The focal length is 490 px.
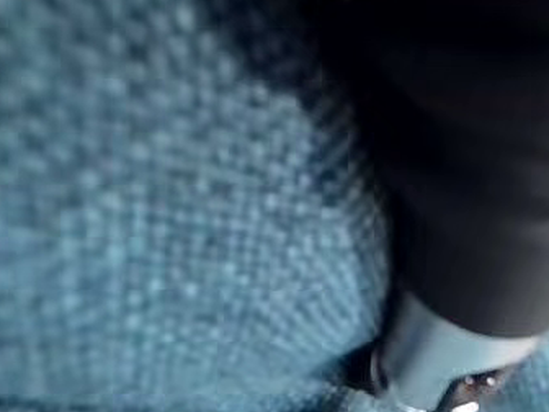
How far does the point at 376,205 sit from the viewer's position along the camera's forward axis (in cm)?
6.9

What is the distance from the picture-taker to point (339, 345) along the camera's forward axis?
2.91 inches

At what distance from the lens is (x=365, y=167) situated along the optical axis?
0.219 ft

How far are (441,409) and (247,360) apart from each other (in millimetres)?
38

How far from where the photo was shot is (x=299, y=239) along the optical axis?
0.212 feet

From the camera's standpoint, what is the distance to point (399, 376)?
0.078 metres

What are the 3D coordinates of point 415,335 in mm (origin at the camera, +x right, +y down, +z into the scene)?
(22, 20, 73)

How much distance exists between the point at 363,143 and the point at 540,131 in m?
0.023

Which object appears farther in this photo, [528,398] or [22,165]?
[528,398]

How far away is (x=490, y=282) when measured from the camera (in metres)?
0.065

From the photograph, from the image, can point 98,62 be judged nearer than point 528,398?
Yes

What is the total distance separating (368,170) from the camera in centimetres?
6.7

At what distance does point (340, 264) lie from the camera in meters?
0.068

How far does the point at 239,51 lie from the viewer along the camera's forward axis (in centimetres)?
5.7

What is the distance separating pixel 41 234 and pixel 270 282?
2.6 cm

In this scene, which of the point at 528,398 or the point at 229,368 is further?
the point at 528,398

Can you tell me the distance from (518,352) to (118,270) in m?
0.059

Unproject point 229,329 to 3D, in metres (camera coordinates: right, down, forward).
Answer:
(-0.006, 0.017, 0.065)

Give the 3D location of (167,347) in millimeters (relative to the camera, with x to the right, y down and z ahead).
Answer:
(-14, 18, 63)
